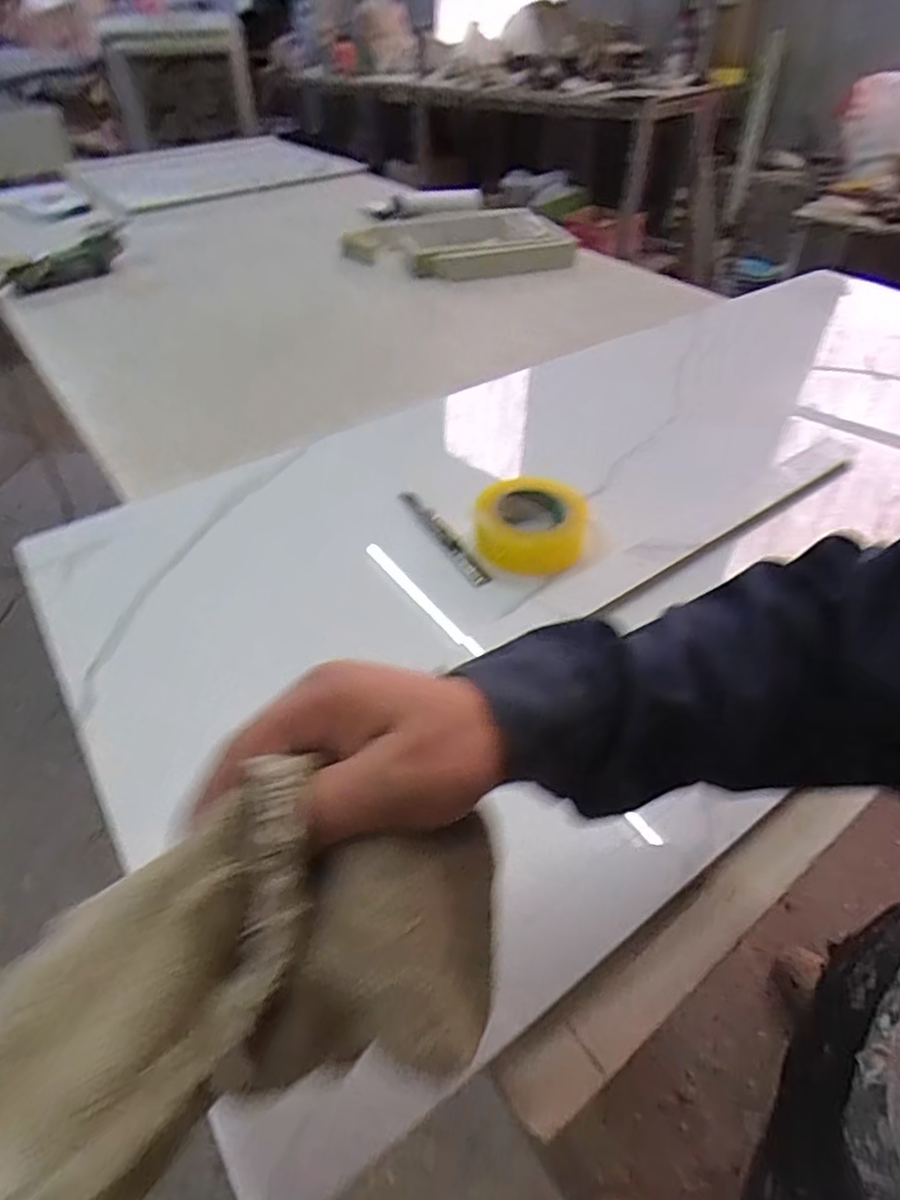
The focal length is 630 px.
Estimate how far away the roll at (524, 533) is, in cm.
69.4
